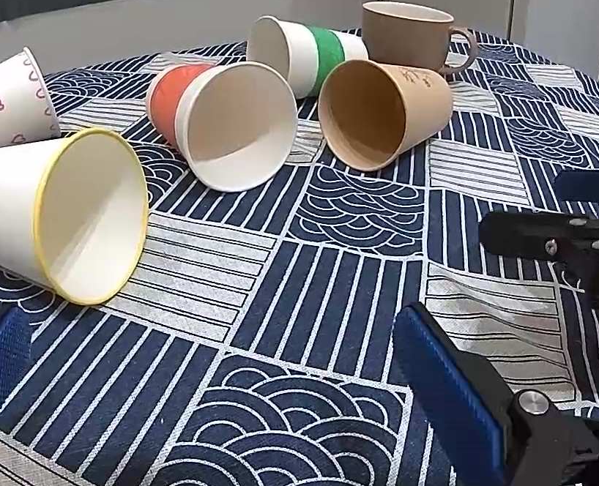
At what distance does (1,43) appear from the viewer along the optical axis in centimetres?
75.4

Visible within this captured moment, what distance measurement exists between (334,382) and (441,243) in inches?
4.17

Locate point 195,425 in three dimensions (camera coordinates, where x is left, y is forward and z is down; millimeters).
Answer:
(34, 146, 65)

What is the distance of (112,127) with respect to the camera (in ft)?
1.061

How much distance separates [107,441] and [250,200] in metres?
0.158

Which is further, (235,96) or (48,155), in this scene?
(235,96)

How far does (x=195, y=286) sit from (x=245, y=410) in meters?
0.068

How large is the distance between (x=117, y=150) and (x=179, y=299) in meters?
0.072

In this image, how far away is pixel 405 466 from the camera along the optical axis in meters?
0.140

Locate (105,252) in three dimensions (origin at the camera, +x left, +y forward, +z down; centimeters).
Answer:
(9.1, 19.9, 0.6)

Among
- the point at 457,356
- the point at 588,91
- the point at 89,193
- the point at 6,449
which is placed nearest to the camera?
the point at 457,356

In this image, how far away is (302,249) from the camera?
226 mm

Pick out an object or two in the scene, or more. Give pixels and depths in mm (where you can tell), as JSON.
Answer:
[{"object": "orange cup", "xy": [225, 123], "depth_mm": 252}, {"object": "tan ceramic mug", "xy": [411, 36], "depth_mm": 399}, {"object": "kraft brown cup", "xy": [382, 113], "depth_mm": 310}, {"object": "patterned tablecloth", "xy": [283, 407], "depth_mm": 157}, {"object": "yellow-rimmed white cup", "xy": [40, 216]}, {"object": "green-banded cup", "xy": [305, 55], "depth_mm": 329}]

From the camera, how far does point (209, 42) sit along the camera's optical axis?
0.989 m

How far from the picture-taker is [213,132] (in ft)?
0.818

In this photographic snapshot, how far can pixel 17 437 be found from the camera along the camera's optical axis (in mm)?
128

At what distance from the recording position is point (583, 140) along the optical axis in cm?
35.5

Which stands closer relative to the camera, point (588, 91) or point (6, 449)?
point (6, 449)
